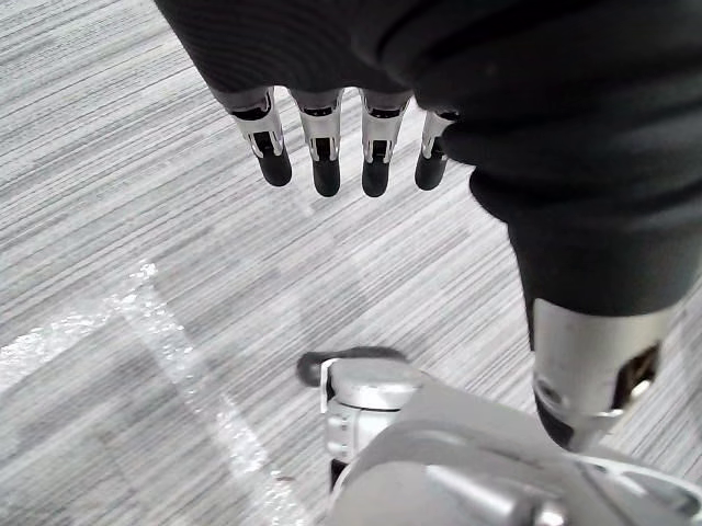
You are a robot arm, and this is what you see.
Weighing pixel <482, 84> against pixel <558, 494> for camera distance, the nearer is pixel <482, 84>.
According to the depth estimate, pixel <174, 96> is 0.521 meters from the camera.
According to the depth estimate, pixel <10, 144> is 0.470 meters from the camera.
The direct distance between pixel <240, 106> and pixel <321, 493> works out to 0.520 meters.
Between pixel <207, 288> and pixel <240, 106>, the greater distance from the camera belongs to pixel <207, 288>.
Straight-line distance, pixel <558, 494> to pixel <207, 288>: 0.469 meters.
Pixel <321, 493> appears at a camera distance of 0.477 meters.
